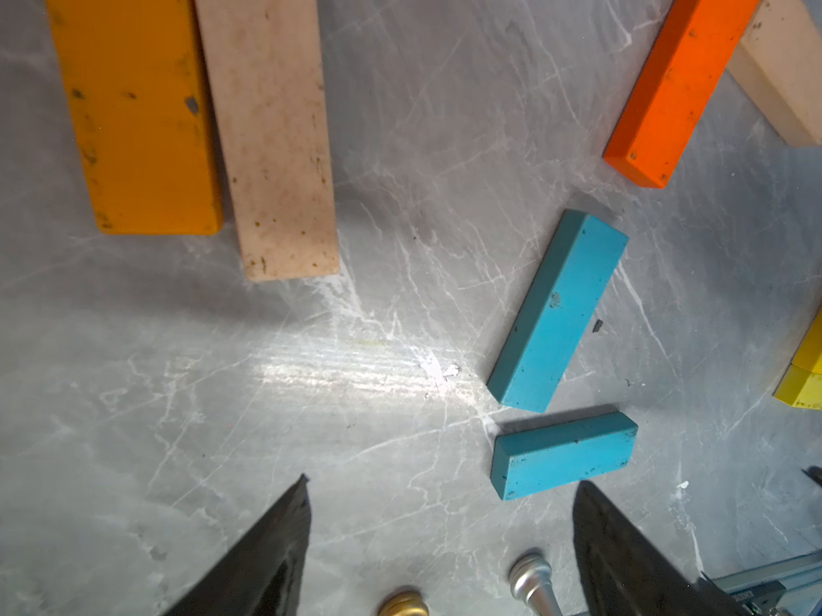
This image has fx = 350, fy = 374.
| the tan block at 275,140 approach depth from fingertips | 5 centimeters. |
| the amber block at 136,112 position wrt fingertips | 8 centimeters left, then 9 centimeters up, then 4 centimeters forward. |
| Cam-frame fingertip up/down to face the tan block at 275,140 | Up. |
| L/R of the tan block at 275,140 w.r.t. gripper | Left. |
